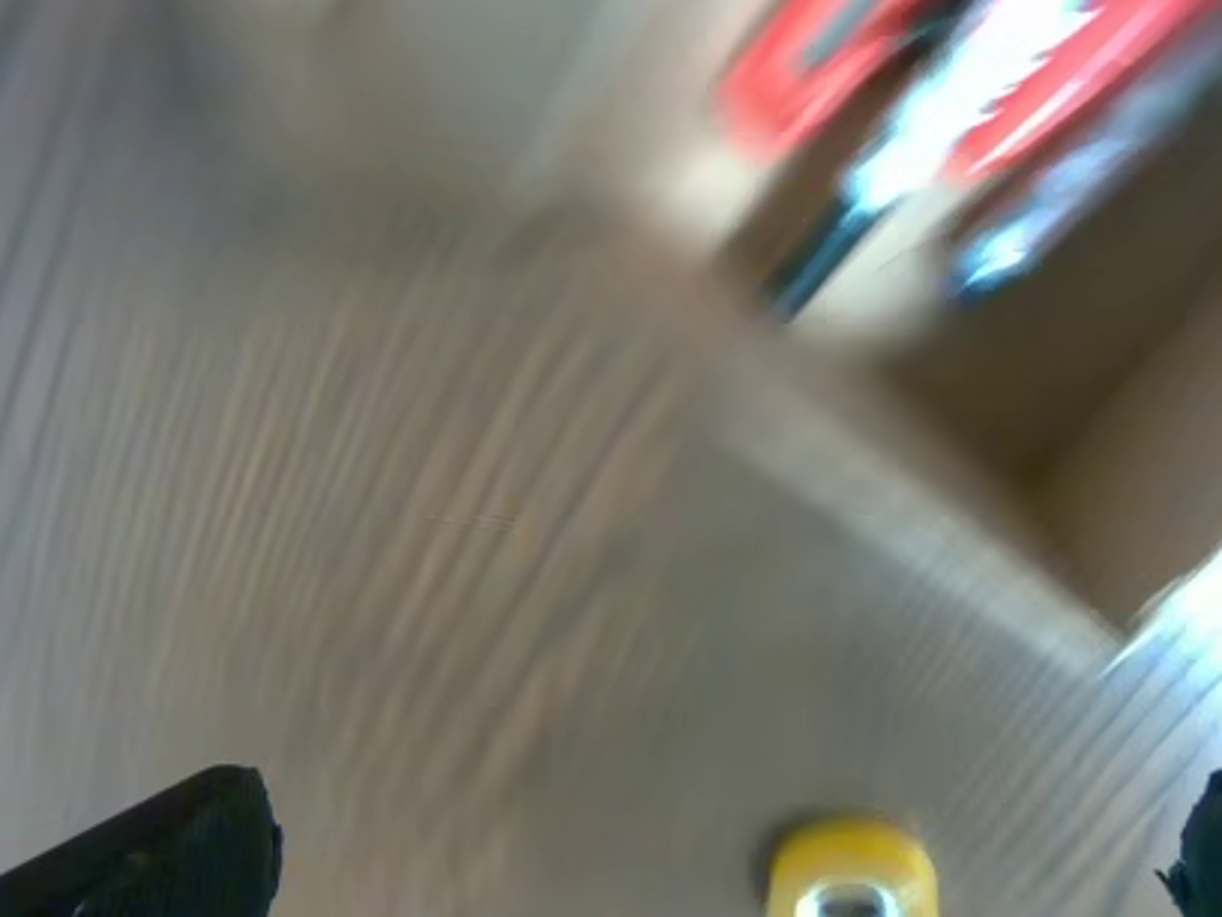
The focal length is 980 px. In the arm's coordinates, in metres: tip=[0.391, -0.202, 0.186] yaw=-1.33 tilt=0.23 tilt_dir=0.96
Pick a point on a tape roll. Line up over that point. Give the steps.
Tape roll: at (849, 882)
Where the gripper would land: (813, 411)
Gap right in the image ~ 0.018 m
Gap up in the image ~ -0.150 m
Image right, in the arm's axes = (cos(yaw), sin(yaw)) = (cos(-1.33), sin(-1.33)) = (0.238, -0.971)
Image up, in the arm's axes = (-sin(yaw), cos(yaw)) = (0.971, 0.238)
Move = gap right * image right + gap up * image up = 0.018 * (0.238, -0.971) + (-0.150) * (0.971, 0.238) = (-0.141, -0.053) m
New position = tip + move = (0.391, -0.202) + (-0.141, -0.053) = (0.250, -0.255) m
Distance to move = sqrt((-0.141)**2 + (-0.053)**2) = 0.151 m
Already lined up (within 0.02 m)? 0.151 >= 0.02, so no
